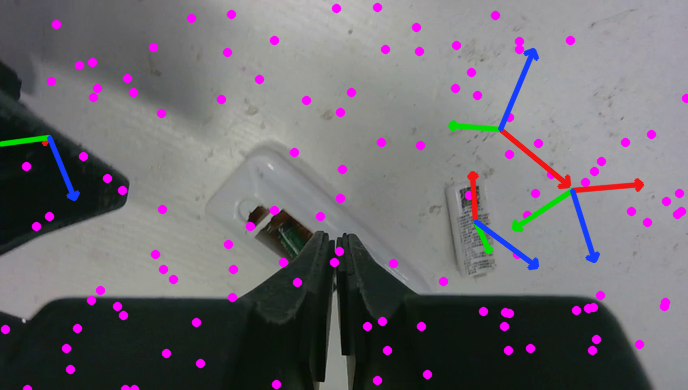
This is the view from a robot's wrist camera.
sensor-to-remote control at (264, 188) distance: 19 centimetres
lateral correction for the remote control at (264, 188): left
